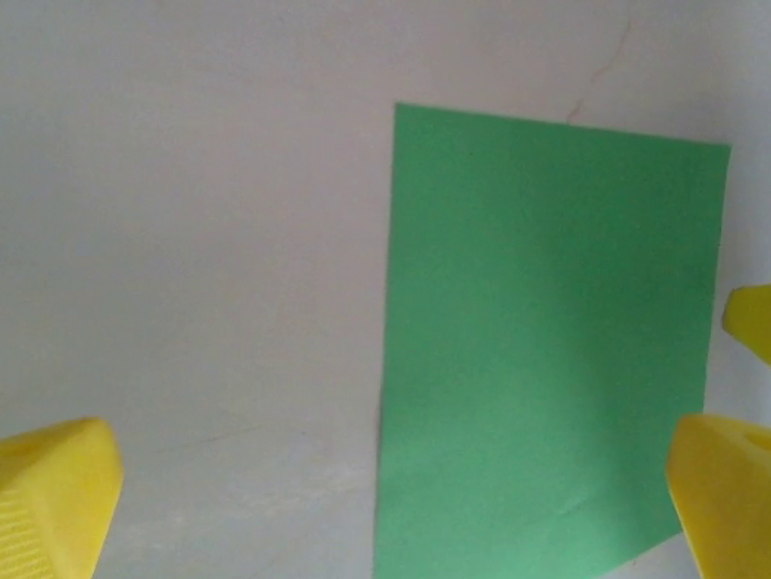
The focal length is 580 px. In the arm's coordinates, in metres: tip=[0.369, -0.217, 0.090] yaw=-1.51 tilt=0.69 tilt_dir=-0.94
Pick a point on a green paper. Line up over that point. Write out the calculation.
Green paper: pixel (552, 254)
Going straight down, the gripper lands at: (237, 345)
Offset right in the picture ≈ 0.121 m
Offset up in the picture ≈ 0.013 m
Picture right, in the arm's axes = (cos(yaw), sin(yaw)) = (cos(-1.51), sin(-1.51)) = (0.061, -0.998)
Picture up, in the arm's axes = (-sin(yaw), cos(yaw)) = (0.998, 0.061)
Move = offset right · picture right + offset up · picture up = 0.121 · (0.061, -0.998) + 0.013 · (0.998, 0.061) = (0.020, -0.120) m
Target = tip + move = (0.369, -0.217) + (0.020, -0.120) = (0.389, -0.337) m
Length of the move = √(0.020² + (-0.120)²) = 0.122 m
Lined up to begin with (within 0.02 m)? 0.122 ≥ 0.02, so no
